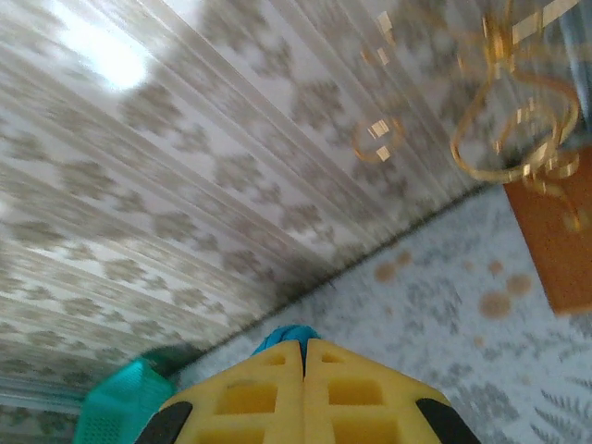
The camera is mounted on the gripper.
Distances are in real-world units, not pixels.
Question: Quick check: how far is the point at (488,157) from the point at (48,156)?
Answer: 60.0 centimeters

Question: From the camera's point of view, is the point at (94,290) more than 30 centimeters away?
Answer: yes

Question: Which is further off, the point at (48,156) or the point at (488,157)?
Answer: the point at (488,157)

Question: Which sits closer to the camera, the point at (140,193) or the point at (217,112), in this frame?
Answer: the point at (217,112)

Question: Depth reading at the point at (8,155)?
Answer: 42.7 centimeters

